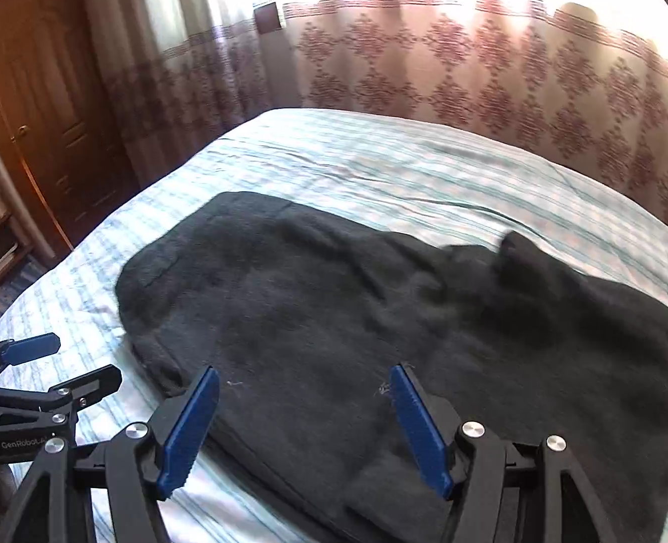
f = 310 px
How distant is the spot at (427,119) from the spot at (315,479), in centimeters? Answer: About 79.1 cm apart.
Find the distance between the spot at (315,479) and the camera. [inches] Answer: That's 6.2 in.
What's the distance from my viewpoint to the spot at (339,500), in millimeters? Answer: It's roughly 148 mm from the lens.
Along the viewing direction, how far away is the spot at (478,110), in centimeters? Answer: That's 61.2 cm.
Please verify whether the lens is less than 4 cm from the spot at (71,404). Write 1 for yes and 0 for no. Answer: 0
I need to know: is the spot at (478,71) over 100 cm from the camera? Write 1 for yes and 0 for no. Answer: 0
